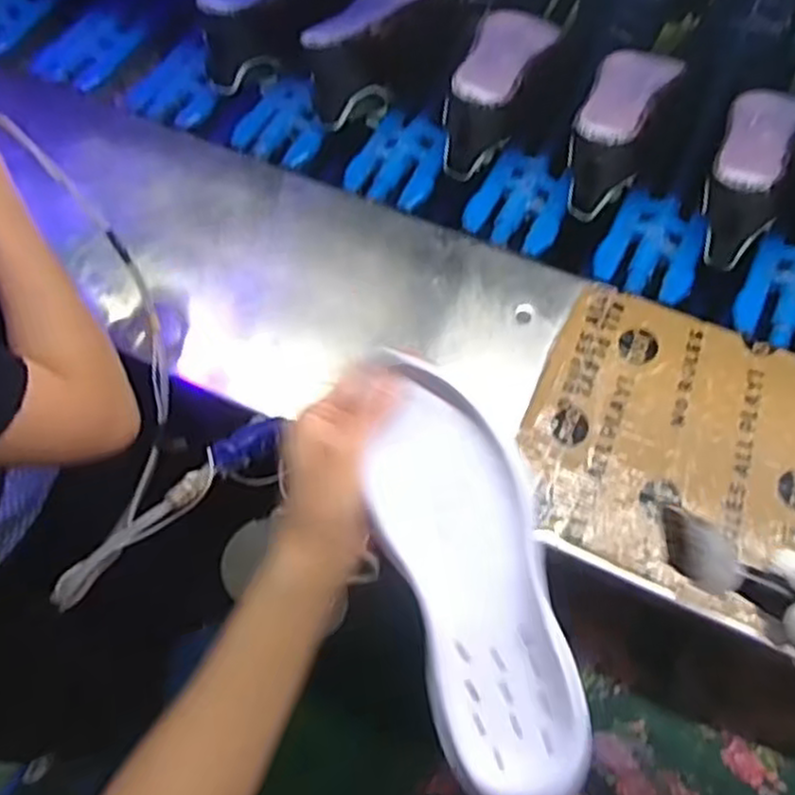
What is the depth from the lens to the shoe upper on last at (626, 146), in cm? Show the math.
Edges: (654, 52), (578, 219)
Actual span across the view: about 18.0 cm
Span in the image = sqrt((654 - 578)^2 + (219 - 52)^2) = 183 px
Focal length: about 740 px
Distance = focal length * actual span / span in the image = 740 * 18.0 / 183 = 72.8 cm
